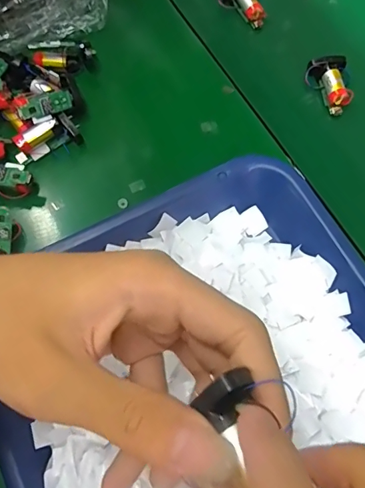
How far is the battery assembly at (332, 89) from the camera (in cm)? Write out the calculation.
Edge pixels: (333, 55), (333, 116)
True size ≈ 5.4 cm
Apparent size = 116 − 55 = 61 px
Focal length ≈ 440 px
Distance from the camera = focal length × true size ÷ apparent size = 440 × 5.4 ÷ 61 = 39.0 cm
